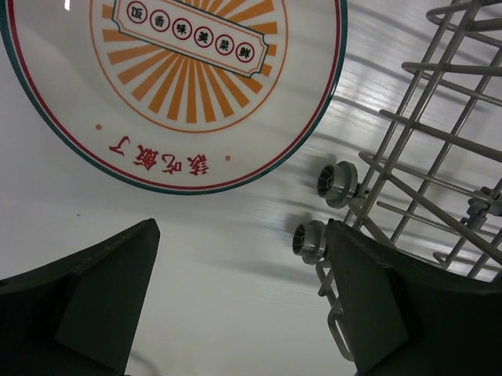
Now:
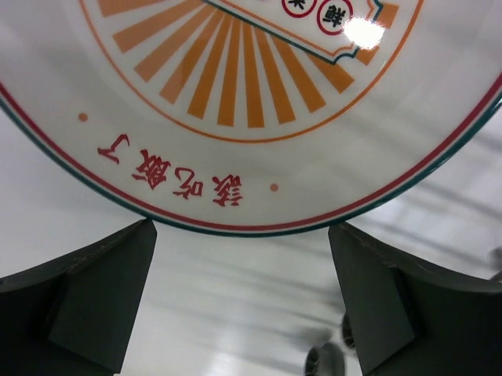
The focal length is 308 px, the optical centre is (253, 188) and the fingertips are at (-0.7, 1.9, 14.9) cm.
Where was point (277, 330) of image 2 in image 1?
[266, 223]
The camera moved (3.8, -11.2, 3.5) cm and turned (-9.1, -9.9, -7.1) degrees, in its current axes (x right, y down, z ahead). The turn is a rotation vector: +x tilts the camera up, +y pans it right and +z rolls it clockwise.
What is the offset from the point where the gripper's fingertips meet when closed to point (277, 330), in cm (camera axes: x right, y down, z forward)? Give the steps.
Same point in image 1: (266, 223)
Lens distortion: small
Corrected for the turn = (266, 223) rotated by (9.1, 9.9, 7.1) degrees = (318, 179)
Parallax in y = 179 − 330 = -151 px
Pixels from centre = 179 − 188 = -9 px
Depth = (focal length × move down − pixels from centre × move ahead) ÷ parallax = (308 × (-11.2) − (-9) × 3.5) ÷ (-151) = (-3449.6 − (-31.5)) ÷ (-151) = -3418.1 ÷ (-151) = 22.6 cm
Right of the camera = (x − centre x) × depth ÷ focal length = (277 − 253) × 22.6 ÷ 308 = 1.8 cm
Down from the camera = (y − centre y) × depth ÷ focal length = (330 − 188) × 22.6 ÷ 308 = 10.4 cm
Offset = (right, down, depth) − fingertips = (1.8, 10.4, 22.6) − (-0.7, 1.9, 14.9) = (2.5, 8.5, 7.7) cm
Would the fingertips close on that exact spot? no
